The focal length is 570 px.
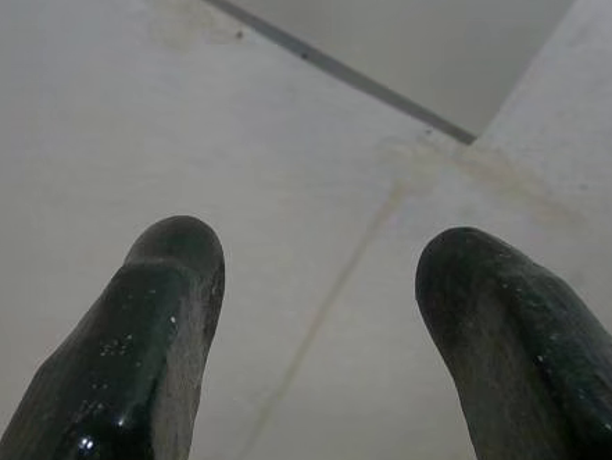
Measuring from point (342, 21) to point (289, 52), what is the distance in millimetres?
47

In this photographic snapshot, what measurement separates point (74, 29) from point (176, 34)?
0.09 meters

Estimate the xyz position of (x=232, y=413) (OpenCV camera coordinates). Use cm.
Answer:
(-7.8, 19.5, 61.0)

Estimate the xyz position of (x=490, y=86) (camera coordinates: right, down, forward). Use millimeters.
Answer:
(143, -111, 437)

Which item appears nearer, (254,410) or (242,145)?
(242,145)

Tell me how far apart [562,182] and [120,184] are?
37.8cm

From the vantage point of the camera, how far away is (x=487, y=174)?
0.47m

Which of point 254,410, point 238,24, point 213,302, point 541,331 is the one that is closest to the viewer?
point 541,331

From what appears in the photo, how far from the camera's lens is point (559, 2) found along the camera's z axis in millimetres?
406

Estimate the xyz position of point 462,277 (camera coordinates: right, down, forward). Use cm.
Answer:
(2.5, 0.7, 9.0)

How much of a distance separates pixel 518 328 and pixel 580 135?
435 mm

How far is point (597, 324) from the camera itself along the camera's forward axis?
72 mm

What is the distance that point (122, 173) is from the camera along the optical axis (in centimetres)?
49.3

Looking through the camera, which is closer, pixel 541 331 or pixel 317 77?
pixel 541 331

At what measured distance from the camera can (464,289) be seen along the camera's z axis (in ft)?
0.29

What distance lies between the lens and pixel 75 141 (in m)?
0.48

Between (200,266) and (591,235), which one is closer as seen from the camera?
(200,266)

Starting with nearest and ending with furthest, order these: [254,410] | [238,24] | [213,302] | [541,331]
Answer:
[541,331], [213,302], [238,24], [254,410]

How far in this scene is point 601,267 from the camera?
50.3 centimetres

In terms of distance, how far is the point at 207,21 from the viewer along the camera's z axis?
1.402 ft

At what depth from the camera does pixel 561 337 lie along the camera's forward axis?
0.07 meters

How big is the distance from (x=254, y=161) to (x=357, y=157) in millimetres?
87

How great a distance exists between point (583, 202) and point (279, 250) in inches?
10.29
